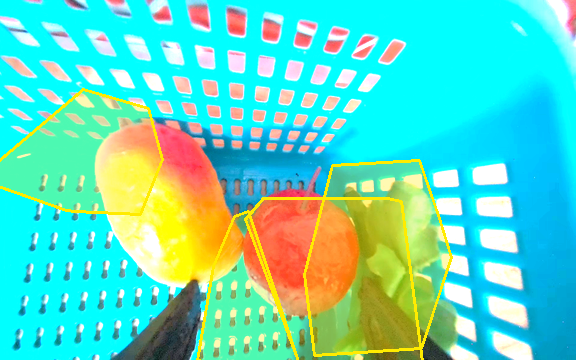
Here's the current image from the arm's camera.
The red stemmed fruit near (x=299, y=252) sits 24 mm from the gripper's fingertips.
